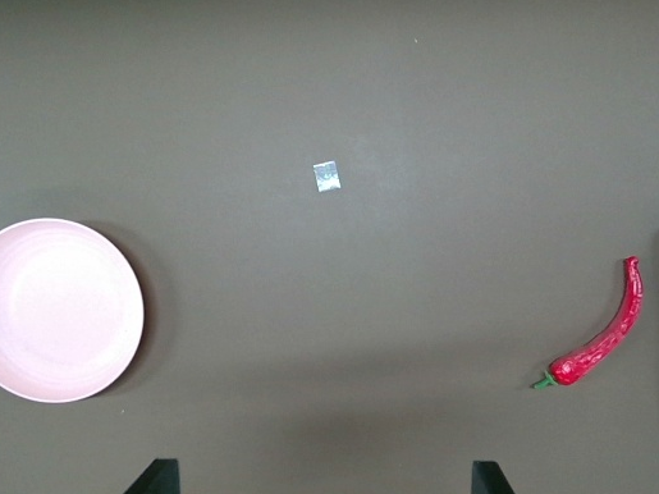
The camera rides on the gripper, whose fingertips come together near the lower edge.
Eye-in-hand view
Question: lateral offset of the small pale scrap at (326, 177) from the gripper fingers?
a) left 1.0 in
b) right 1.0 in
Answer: a)

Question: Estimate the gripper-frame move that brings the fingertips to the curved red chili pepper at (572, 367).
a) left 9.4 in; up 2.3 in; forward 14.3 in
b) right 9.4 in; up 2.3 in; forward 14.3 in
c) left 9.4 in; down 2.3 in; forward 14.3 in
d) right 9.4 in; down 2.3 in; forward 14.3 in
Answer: d)

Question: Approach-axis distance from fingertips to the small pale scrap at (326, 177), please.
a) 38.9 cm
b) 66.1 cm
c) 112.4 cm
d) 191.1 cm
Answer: a)

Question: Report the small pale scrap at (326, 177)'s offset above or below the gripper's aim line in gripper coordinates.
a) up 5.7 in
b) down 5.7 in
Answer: a)

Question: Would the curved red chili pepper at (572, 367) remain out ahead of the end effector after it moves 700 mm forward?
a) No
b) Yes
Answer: a)

